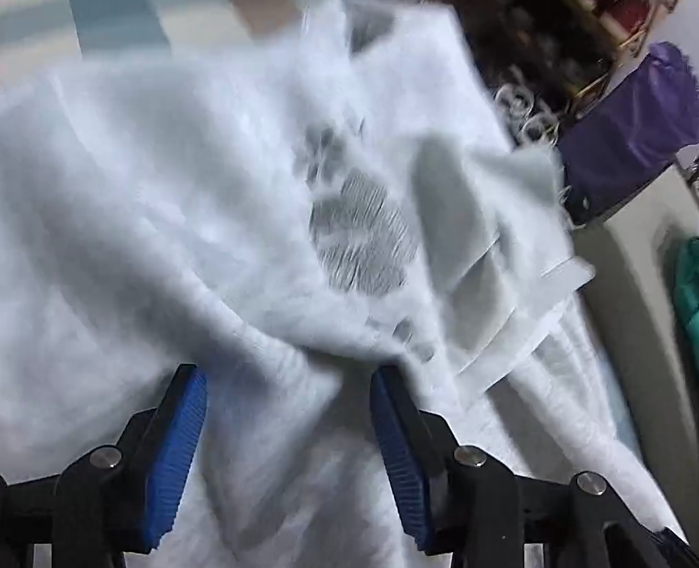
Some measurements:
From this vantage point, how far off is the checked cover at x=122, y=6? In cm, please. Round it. 23
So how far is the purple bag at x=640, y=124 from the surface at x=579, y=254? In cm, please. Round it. 85
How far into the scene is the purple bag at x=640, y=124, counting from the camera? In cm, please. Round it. 83
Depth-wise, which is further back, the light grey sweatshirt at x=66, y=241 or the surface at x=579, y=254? surface at x=579, y=254
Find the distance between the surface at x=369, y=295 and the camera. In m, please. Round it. 0.18
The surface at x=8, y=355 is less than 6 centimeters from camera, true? Nope
